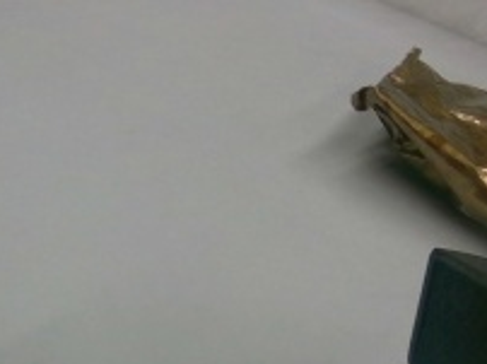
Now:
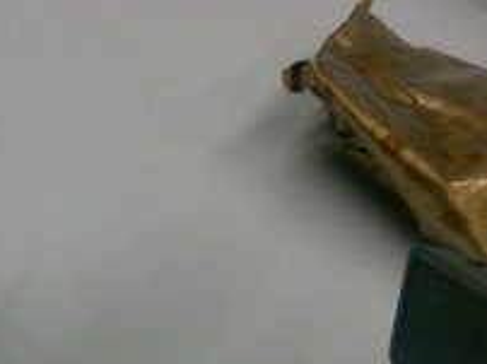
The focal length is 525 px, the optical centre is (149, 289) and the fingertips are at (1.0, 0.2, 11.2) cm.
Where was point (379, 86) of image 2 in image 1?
[426, 106]
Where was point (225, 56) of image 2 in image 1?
[302, 93]
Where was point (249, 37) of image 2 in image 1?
[321, 79]
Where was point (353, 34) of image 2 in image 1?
[405, 74]
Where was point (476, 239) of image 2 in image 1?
out of view
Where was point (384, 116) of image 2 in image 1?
[430, 123]
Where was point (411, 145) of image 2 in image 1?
[450, 143]
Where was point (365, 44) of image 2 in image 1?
[415, 80]
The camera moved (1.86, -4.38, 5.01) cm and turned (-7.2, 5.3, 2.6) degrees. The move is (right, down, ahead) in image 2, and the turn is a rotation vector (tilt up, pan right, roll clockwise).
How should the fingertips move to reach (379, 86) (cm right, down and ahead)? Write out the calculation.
Same point in image 1: (426, 106)
Lens distortion: small
With the camera's turn undone = (426, 106) rotated by (7.2, -5.3, -2.6) degrees = (370, 26)
Disparity in y = 26 - 86 = -60 px
Pixels from centre = 26 - 289 = -263 px
Depth = (focal length * move down - pixels from centre * move ahead) / disparity = (525 * (-4.38) - (-263) * 5.01) / (-60) = (-2299.5 - (-1317.63)) / (-60) = -981.87 / (-60) = 16.4 cm
Right of the camera = (x - centre x) * depth / focal length = (379 - 149) * 16.4 / 525 = 7.2 cm
Down from the camera = (y - centre y) * depth / focal length = (86 - 289) * 16.4 / 525 = -6.3 cm
From the fingertips = (right, down, depth) - fingertips = (7.2, -6.3, 16.4) - (1.0, 0.2, 11.2) = (6.2, -6.5, 5.2) cm
Would the fingertips close on that exact spot? no
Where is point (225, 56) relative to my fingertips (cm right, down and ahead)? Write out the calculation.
Same point in image 1: (302, 93)
Lens distortion: small
With the camera's turn undone = (302, 93) rotated by (7.2, -5.3, -2.6) degrees = (247, 13)
Disparity in y = 13 - 56 = -43 px
Pixels from centre = 13 - 289 = -276 px
Depth = (focal length * move down - pixels from centre * move ahead) / disparity = (525 * (-4.38) - (-276) * 5.01) / (-43) = (-2299.5 - (-1382.76)) / (-43) = -916.74 / (-43) = 21.3 cm
Right of the camera = (x - centre x) * depth / focal length = (225 - 149) * 21.3 / 525 = 3.1 cm
Down from the camera = (y - centre y) * depth / focal length = (56 - 289) * 21.3 / 525 = -9.5 cm
From the fingertips = (right, down, depth) - fingertips = (3.1, -9.5, 21.3) - (1.0, 0.2, 11.2) = (2.1, -9.7, 10.1) cm
Would the fingertips close on that exact spot? no
